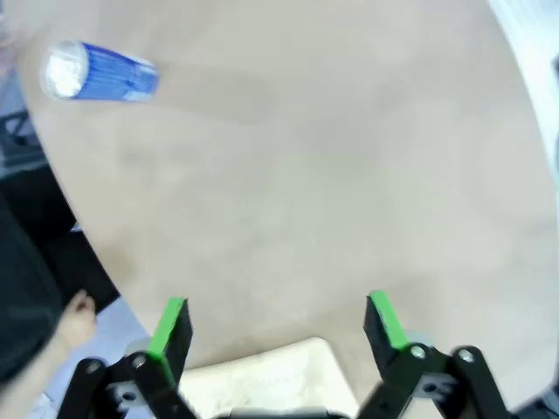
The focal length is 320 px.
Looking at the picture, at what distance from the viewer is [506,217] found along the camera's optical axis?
0.318 m

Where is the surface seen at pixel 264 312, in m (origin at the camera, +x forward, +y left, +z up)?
(0.385, 0.018, -0.123)

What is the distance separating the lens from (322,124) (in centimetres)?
31.7

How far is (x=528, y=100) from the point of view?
276mm

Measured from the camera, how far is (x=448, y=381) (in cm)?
8.1

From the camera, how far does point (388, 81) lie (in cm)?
29.6

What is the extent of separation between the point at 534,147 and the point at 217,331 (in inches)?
18.64

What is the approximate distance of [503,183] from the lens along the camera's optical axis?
1.011 ft

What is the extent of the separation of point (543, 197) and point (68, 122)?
62.9 centimetres

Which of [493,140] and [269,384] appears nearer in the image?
[493,140]

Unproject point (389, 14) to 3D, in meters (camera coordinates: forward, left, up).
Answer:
(0.274, -0.118, 0.213)

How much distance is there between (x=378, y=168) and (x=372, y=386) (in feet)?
1.034

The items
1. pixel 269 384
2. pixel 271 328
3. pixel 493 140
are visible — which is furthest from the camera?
pixel 271 328

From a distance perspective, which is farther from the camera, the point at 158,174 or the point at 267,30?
the point at 158,174

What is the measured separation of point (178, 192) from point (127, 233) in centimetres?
9.5

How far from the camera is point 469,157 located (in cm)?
30.6

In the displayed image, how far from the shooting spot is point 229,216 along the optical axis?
355 mm

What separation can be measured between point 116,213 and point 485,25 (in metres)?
0.506

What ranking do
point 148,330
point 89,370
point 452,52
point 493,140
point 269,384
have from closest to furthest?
point 89,370 → point 452,52 → point 493,140 → point 269,384 → point 148,330

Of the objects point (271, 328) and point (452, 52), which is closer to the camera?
point (452, 52)

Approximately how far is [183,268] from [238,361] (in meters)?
0.153

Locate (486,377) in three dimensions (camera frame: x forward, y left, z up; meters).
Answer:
(0.073, -0.064, -0.050)

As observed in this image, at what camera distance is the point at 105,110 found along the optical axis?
33.5 centimetres
